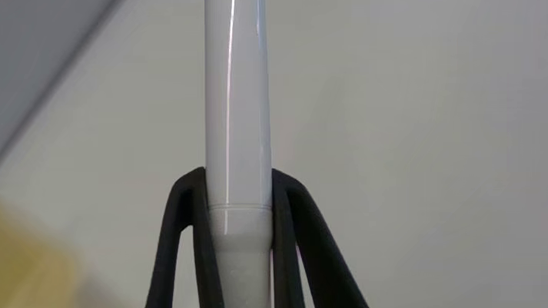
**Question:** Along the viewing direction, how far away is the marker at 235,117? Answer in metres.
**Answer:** 0.124 m.

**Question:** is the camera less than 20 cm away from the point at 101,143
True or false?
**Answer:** False.

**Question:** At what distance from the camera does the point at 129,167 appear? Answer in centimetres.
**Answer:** 34.7 cm.

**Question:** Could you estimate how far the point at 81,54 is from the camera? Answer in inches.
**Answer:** 15.8 in.

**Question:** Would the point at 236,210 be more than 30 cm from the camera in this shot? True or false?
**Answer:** False.

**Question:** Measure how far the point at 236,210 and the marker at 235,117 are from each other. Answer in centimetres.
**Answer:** 2.4 cm.

